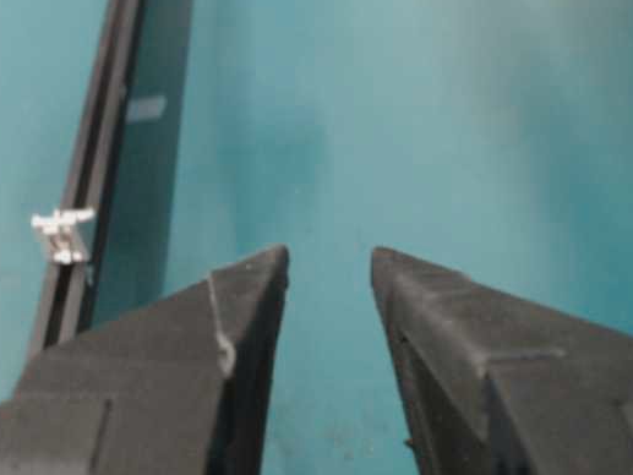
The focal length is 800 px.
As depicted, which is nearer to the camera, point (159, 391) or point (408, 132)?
point (159, 391)

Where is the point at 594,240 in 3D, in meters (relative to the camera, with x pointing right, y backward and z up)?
(0.143, -0.415, -0.002)

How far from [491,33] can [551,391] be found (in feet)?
1.574

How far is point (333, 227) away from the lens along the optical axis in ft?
1.381

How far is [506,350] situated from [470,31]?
47.2 centimetres

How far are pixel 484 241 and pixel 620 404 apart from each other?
1.127 feet

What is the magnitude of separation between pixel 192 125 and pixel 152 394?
1.334ft

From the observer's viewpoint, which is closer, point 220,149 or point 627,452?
point 627,452

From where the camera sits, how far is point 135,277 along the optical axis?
1.311ft

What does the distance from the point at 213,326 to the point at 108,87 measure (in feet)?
1.234

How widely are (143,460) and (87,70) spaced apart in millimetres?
469

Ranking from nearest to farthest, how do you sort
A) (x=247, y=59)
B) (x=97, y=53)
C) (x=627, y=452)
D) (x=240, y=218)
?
(x=627, y=452)
(x=240, y=218)
(x=97, y=53)
(x=247, y=59)

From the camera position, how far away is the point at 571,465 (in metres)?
0.069

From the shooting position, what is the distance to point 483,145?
459 millimetres

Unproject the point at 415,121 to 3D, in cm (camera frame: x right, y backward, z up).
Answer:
(5.9, -47.2, 6.8)

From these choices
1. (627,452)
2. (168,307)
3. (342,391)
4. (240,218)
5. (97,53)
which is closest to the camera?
(627,452)

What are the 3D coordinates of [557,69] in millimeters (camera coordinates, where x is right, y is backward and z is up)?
(151, -502, 105)

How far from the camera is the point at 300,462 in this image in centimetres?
33.8

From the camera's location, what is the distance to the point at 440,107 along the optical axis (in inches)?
18.89

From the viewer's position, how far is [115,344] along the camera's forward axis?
0.086 meters

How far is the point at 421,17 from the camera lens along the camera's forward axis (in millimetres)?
536

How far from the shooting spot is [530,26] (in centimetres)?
53.0

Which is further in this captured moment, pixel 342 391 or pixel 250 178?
pixel 250 178
